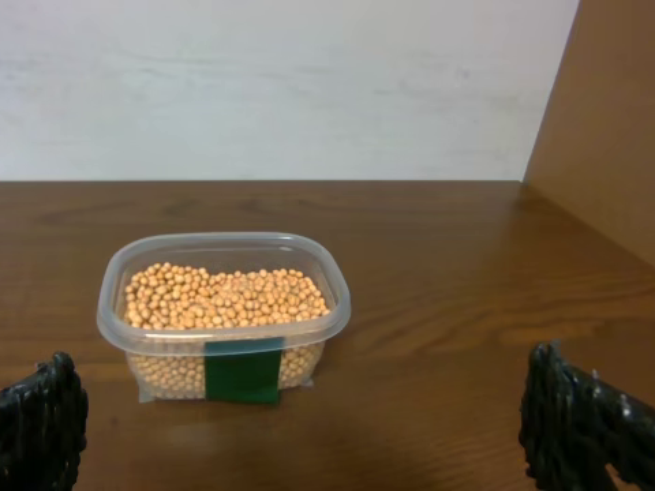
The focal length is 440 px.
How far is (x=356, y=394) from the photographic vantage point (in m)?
0.31

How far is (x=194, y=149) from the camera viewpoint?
1.887 feet

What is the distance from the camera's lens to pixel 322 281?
31.4cm

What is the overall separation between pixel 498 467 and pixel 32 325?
34.5cm

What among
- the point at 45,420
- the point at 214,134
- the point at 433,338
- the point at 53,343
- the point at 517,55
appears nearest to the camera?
the point at 45,420

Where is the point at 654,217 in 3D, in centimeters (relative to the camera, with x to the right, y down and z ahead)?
(38.8, -3.3, 55.3)

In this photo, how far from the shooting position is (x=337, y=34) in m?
0.56

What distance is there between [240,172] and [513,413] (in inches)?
17.51

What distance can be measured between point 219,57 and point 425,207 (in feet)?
1.07

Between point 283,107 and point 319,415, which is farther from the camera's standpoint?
point 283,107

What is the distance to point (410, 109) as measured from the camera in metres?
0.64

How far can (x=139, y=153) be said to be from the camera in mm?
557

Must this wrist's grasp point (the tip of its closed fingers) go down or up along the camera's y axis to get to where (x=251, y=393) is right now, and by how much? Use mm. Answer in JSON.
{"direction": "down", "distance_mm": 62}

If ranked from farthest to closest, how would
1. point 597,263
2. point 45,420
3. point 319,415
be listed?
point 597,263
point 319,415
point 45,420

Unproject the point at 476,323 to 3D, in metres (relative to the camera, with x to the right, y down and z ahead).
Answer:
(0.129, 0.068, 0.394)

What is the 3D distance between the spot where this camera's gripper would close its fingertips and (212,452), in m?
0.20

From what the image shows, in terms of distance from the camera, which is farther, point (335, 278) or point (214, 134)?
point (214, 134)

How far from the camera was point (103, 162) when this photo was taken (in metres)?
0.55

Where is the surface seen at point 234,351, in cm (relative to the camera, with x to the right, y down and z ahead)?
(-5.3, 6.0, 24.8)

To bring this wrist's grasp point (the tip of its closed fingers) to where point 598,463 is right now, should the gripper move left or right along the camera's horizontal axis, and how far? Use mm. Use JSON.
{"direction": "right", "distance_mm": 49}

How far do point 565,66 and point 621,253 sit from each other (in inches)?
11.72

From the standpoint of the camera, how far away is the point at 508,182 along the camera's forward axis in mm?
727

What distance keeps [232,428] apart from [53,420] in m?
0.21

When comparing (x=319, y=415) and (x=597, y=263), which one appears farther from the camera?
(x=597, y=263)

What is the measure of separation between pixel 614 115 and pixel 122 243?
24.64 inches

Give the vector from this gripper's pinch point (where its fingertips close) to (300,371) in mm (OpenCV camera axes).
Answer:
(-11, 49, 196)

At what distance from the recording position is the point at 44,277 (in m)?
0.38
